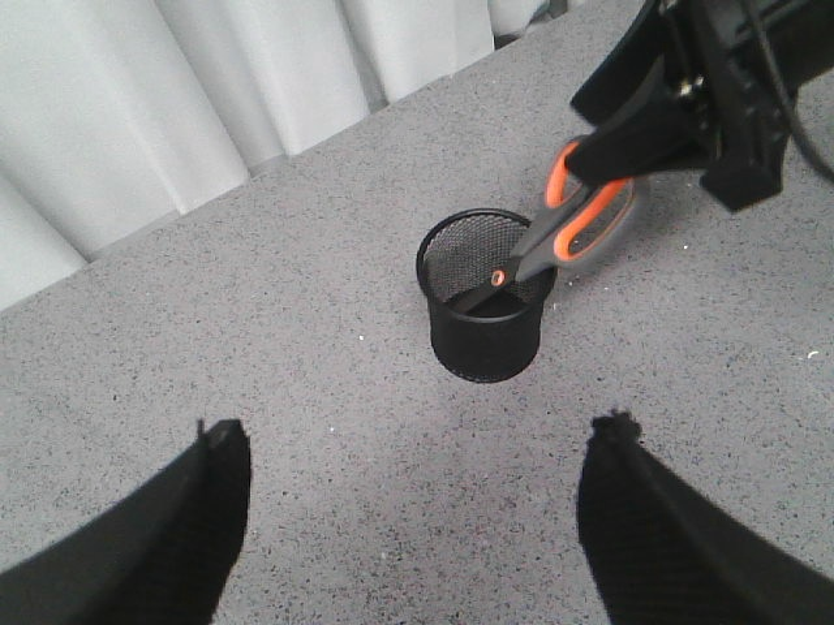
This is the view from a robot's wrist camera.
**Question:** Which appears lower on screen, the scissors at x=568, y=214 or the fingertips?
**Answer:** the fingertips

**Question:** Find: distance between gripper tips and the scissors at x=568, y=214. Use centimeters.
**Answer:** 28.7

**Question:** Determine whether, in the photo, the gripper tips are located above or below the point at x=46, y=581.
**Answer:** above

